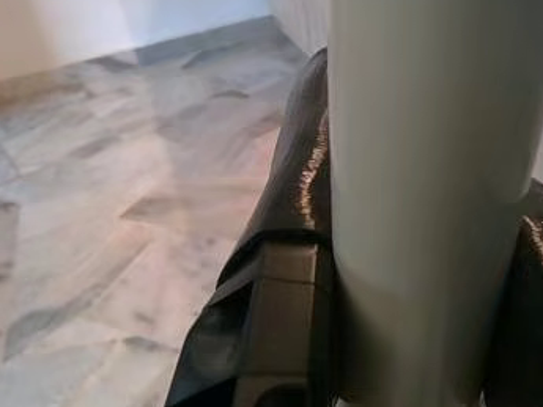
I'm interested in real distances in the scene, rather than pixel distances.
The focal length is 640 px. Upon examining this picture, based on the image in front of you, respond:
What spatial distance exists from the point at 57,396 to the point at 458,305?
1182 millimetres

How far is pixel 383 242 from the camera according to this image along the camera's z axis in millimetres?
64

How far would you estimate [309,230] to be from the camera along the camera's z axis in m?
0.071

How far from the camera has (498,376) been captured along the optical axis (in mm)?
75

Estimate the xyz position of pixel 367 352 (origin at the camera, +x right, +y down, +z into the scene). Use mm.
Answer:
(11, 17, 76)

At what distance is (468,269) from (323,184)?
0.065 feet

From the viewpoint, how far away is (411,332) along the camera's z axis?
0.071 meters

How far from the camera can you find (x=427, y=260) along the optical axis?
64mm

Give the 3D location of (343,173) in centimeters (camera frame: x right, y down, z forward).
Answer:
(0.7, -0.3, 6.3)

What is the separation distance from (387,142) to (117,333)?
1243 mm

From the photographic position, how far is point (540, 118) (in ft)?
0.188

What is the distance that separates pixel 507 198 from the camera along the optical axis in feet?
0.200

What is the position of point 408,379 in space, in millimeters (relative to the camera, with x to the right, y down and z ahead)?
(16, 21, 77)

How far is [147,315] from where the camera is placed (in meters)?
1.264

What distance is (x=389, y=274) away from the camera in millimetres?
66
